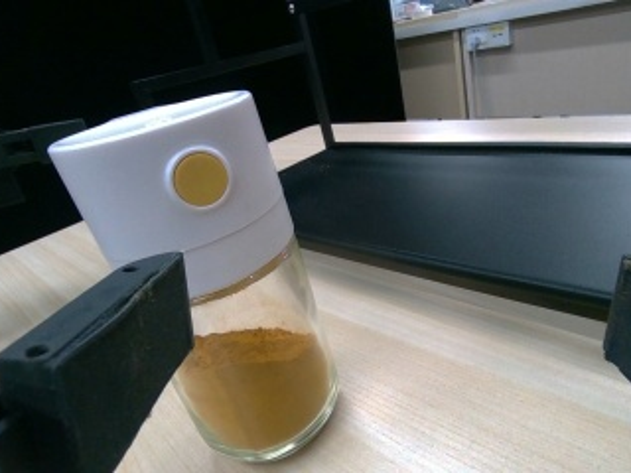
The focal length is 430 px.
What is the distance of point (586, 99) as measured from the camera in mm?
1297

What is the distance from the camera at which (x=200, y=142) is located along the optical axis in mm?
75

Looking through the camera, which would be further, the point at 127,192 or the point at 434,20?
the point at 434,20

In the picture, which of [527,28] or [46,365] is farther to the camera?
[527,28]

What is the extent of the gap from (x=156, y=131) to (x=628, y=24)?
5.094 feet

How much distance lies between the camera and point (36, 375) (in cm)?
4.4

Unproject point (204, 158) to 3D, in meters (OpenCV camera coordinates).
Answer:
(-0.019, -0.013, 0.076)

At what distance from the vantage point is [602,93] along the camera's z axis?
126.5 centimetres

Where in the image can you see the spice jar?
[225, 296]

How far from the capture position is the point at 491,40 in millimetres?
1350

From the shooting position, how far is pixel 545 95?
136.0 cm

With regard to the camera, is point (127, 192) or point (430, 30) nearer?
point (127, 192)

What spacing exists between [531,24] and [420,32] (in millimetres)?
360

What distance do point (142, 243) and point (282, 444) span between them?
60 mm

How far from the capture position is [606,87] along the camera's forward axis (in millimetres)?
1253

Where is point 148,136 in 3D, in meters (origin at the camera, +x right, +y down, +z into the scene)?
(-0.027, -0.016, 0.072)

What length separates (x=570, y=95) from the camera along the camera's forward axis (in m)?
1.317
